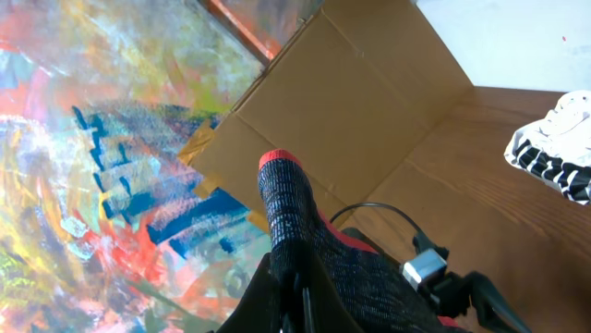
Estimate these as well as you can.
Measured from the camera, is the spot at 495,41 farther than the spot at 461,289? Answer yes or no. yes
Measured from the camera, is the spot at 424,99 farther than the spot at 557,232? Answer yes or no. yes
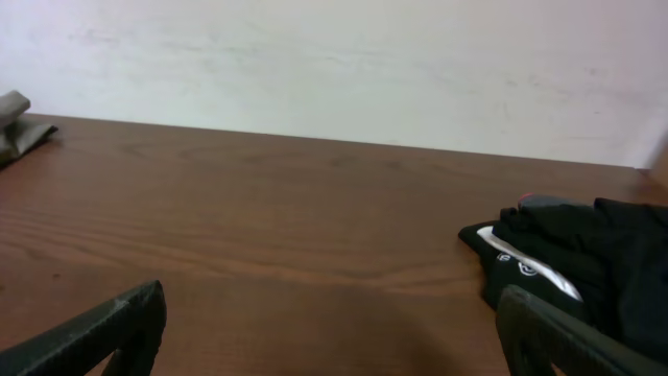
Measured from the camera, is the spot at 123,227 farther than the spot at 452,141? Answer yes or no. no
Measured from the camera, is the spot at 335,185 farther than the spot at 555,174? Answer yes or no. no
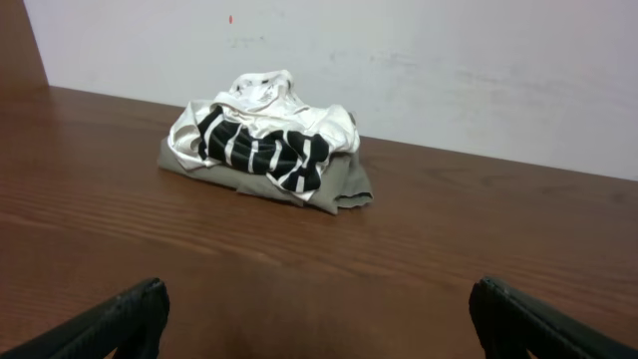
Measured from the camera, is the spot at 552,197 farther than the spot at 83,204? Answer yes or no. yes
Measured from the camera, is the spot at 515,47 farther than the spot at 606,297? Answer yes or no. yes
